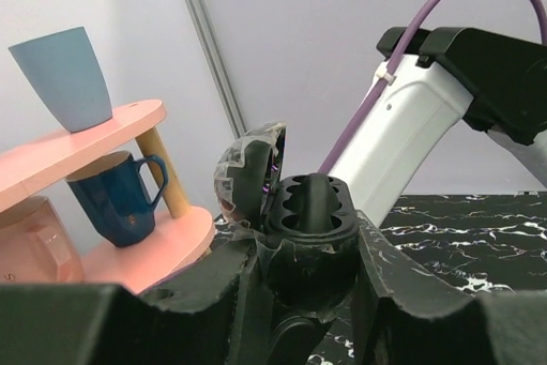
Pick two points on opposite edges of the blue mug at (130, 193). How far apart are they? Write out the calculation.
Actual size ≈ 10.7 cm
Opposite edges: (89, 217), (166, 173)
Size in pixels = √((166 − 89)² + (217 − 173)²) = 89 px
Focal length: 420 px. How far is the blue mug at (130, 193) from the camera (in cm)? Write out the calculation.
Depth = focal length × actual size / size in pixels = 420 × 10.7 / 89 = 50.5 cm
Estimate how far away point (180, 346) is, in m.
0.044
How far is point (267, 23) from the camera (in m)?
0.902
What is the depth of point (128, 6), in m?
0.809
